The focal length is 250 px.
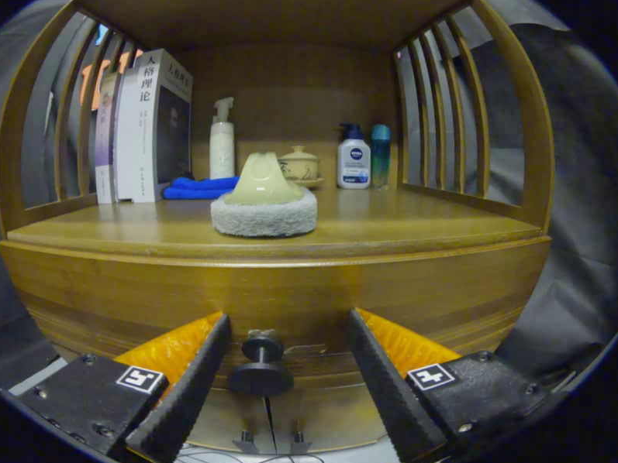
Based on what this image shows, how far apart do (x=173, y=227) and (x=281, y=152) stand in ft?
1.086

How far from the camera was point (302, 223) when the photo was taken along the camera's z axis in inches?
5.88

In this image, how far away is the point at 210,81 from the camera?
1.239 feet

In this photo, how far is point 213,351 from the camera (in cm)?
10.2

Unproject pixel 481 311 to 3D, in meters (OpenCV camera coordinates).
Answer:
(0.147, 0.079, 0.161)

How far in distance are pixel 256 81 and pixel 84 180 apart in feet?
1.218

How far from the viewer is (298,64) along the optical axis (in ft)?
1.276

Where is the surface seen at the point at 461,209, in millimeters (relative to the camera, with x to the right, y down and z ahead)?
(184, -27, 257)

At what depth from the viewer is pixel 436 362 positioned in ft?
0.267

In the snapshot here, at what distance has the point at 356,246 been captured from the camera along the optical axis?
0.138m

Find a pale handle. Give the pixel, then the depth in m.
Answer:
(264, 203), 0.143 m

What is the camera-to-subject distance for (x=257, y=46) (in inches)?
14.25

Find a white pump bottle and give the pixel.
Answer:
(222, 141)

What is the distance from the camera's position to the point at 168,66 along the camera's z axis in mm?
248

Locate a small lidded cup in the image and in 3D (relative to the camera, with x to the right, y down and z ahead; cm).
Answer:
[299, 166], at (-1.4, -11.8, 38.1)

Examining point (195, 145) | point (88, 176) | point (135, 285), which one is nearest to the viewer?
point (135, 285)

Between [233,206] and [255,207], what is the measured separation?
1.5 cm

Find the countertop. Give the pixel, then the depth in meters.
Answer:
(405, 226), 0.175 meters

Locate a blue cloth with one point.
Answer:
(202, 184)

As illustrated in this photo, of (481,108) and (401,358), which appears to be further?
(481,108)

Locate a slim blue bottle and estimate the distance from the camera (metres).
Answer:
(380, 155), 0.438 metres

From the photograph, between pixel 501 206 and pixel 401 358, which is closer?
pixel 401 358

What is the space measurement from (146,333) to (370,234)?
0.562 ft
